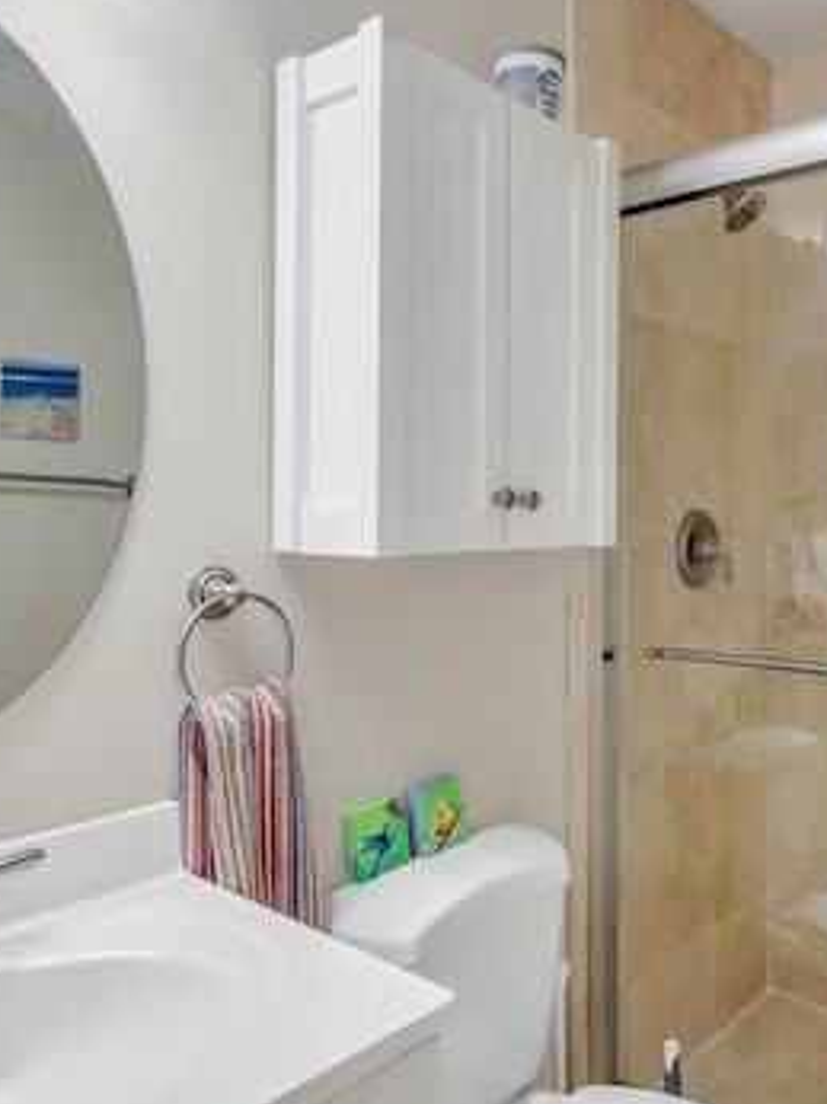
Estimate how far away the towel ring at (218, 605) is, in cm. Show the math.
Endpoints: (194, 575), (194, 700)
Real size ≈ 15.8 cm
Size in the image = 700 - 575 = 125 px
Focal length ≈ 990 px
Depth = focal length × real size / size in the image = 990 × 15.8 / 125 = 125.1 cm
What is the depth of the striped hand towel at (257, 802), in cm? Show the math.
Endpoints: (273, 679), (310, 926)
Real size ≈ 31.1 cm
Size in the image = √((310 - 273)² + (926 - 679)²) = 250 px
Depth = focal length × real size / size in the image = 990 × 31.1 / 250 = 123.2 cm
